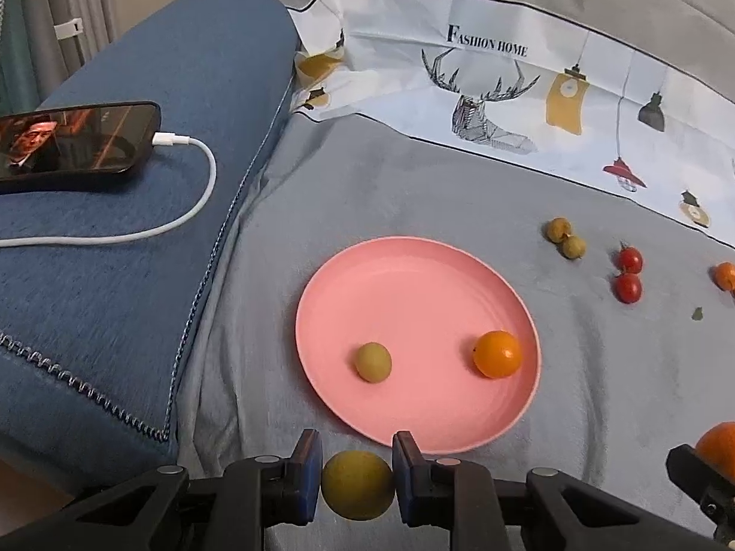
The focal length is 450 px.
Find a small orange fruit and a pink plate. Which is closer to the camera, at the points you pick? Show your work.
Small orange fruit: at (495, 355), depth ~ 33.7 cm
Pink plate: at (422, 298), depth ~ 38.5 cm
Comparison: 33.7 < 38.5
Closer to the camera: small orange fruit
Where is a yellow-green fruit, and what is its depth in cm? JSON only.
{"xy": [356, 480], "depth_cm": 12.8}
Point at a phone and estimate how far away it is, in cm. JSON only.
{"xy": [76, 147], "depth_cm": 21.6}
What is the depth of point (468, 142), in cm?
54.2
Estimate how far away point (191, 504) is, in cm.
9.1
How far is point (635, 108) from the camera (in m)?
0.571
